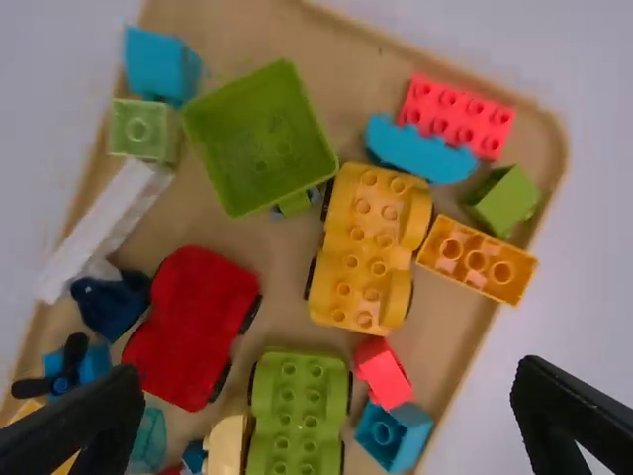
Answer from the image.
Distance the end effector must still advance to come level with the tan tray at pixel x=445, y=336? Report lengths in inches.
5.0in.
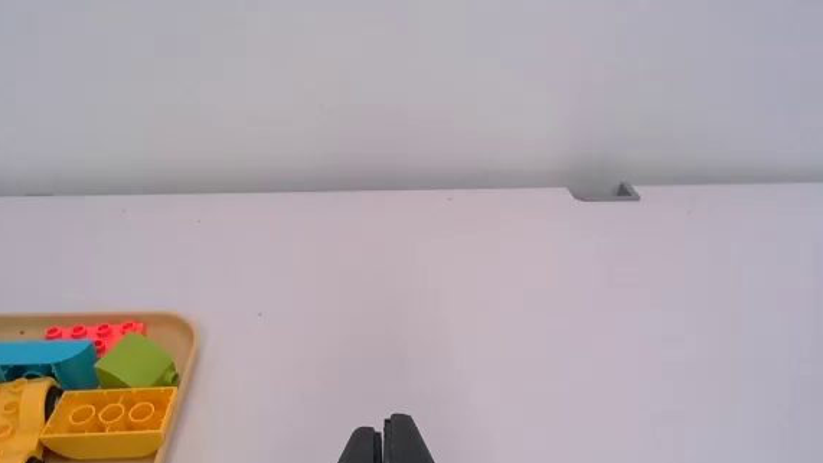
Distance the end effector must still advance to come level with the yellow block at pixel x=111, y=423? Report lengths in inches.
6.1in.
